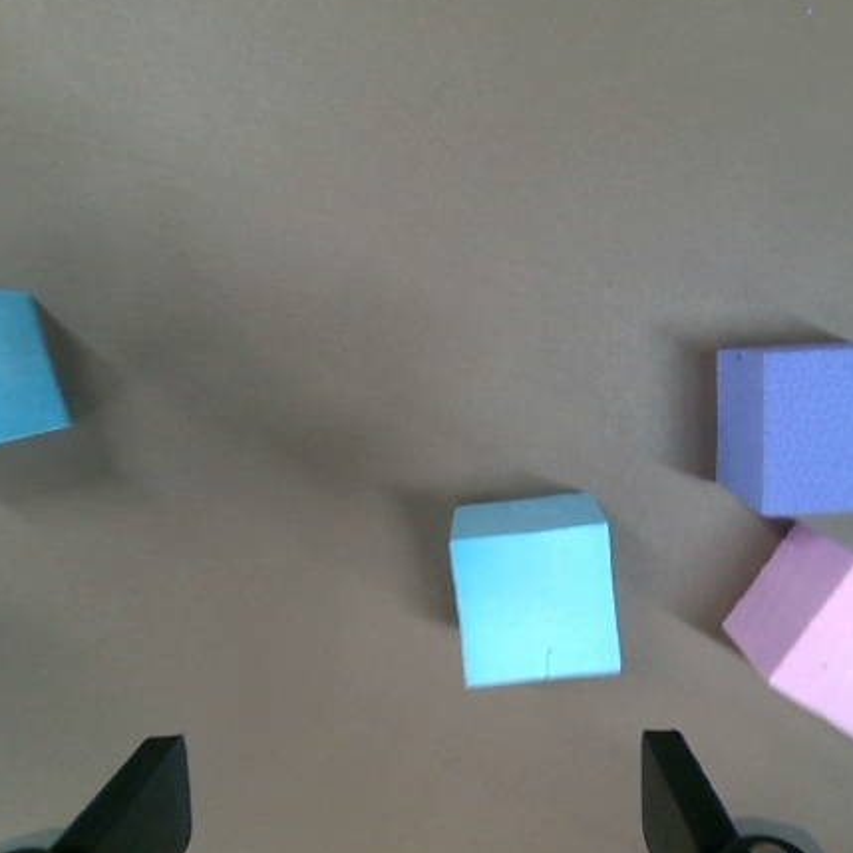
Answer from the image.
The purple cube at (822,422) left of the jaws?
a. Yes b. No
b. No
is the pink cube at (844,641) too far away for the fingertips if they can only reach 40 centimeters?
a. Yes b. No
b. No
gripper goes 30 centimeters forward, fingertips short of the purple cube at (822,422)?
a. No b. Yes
a. No
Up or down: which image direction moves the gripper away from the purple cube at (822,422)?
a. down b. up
a. down
